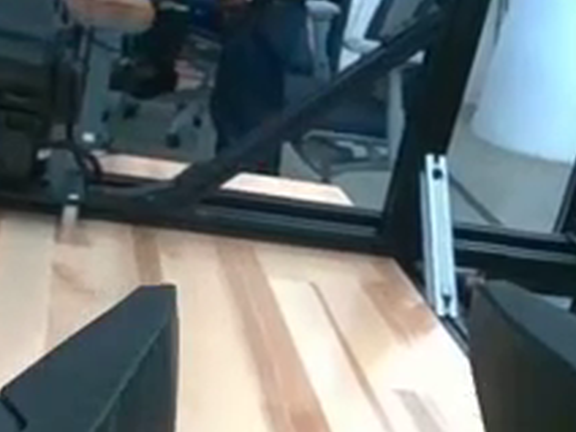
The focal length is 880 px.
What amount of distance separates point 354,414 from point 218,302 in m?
0.152

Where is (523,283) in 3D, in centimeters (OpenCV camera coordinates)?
(23.3, 6.7, 89.0)

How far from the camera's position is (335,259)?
81.7 centimetres

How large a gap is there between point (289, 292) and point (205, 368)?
6.02 inches

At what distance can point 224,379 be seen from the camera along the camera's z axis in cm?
58.3

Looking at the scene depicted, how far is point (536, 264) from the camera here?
0.885m

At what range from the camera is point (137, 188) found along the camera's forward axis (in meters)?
0.796

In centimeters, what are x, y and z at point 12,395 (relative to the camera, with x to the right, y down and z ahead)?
(-2.4, 1.5, 7.5)

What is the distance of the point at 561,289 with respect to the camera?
0.900m

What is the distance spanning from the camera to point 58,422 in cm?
6.9

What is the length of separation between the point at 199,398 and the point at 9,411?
0.496 meters

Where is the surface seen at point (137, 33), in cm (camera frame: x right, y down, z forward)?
(-33.8, -40.8, 194.1)

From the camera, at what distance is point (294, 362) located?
2.046 feet

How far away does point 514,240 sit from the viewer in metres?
0.917

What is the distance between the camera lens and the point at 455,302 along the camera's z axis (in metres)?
0.766
